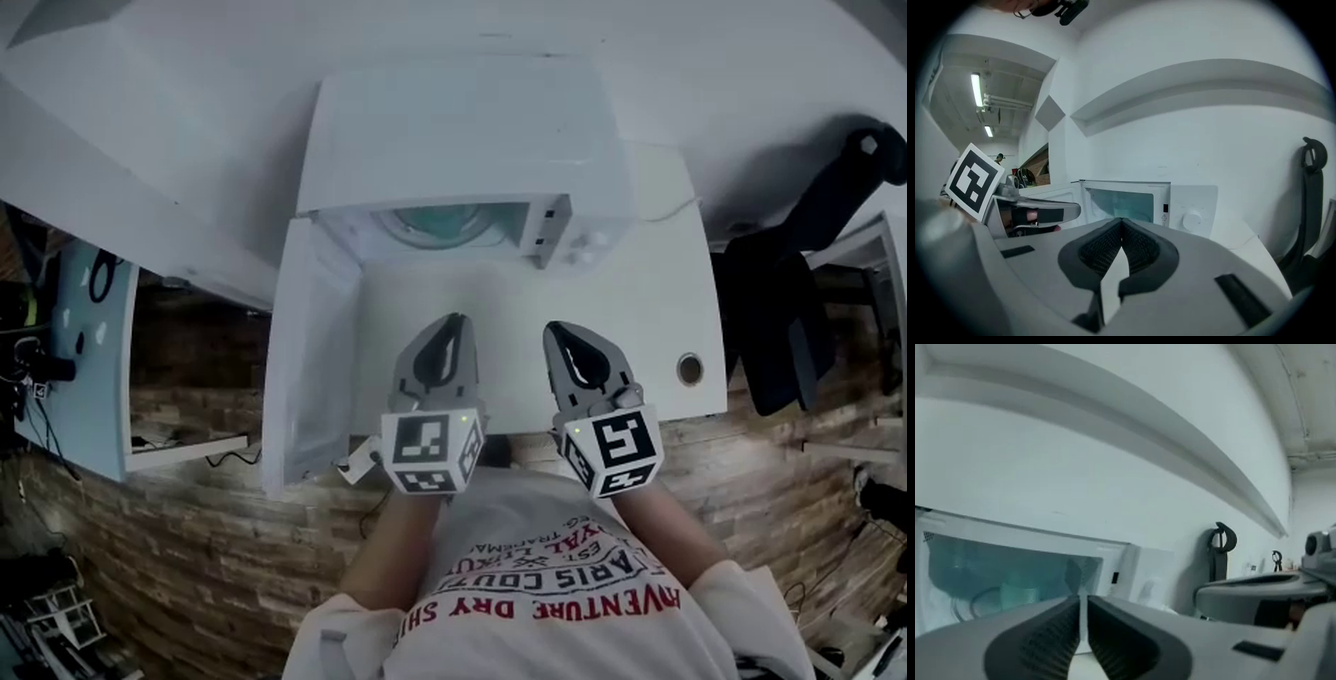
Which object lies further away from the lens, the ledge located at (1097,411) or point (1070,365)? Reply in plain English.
I think the ledge located at (1097,411).
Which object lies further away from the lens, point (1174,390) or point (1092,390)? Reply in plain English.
I think point (1174,390).
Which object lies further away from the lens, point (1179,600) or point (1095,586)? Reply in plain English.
I think point (1179,600).
